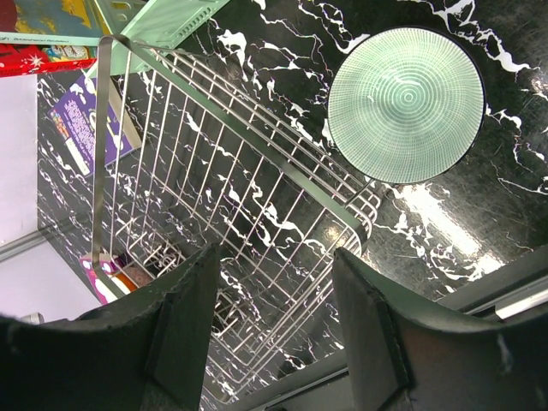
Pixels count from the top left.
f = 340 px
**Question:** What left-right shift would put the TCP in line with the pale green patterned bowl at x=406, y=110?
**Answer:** Right 0.10 m.

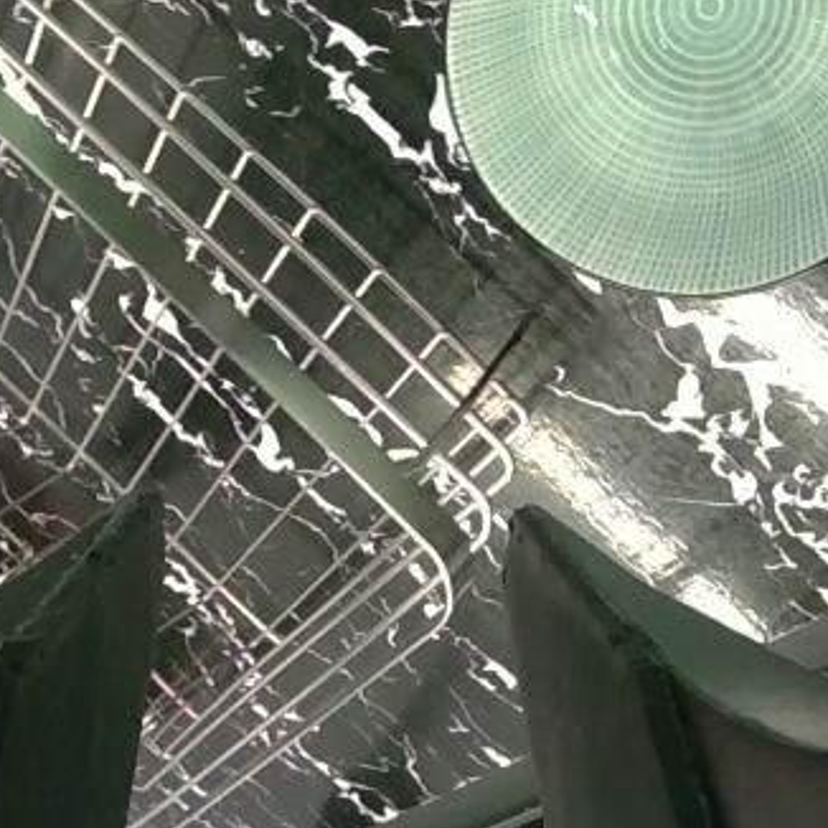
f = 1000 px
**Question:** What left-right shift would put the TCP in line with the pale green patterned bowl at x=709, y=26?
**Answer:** Right 0.09 m.

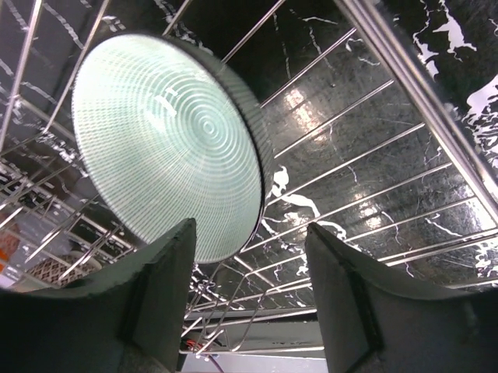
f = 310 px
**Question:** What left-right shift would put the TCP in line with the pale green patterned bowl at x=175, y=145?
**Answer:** Left 0.04 m.

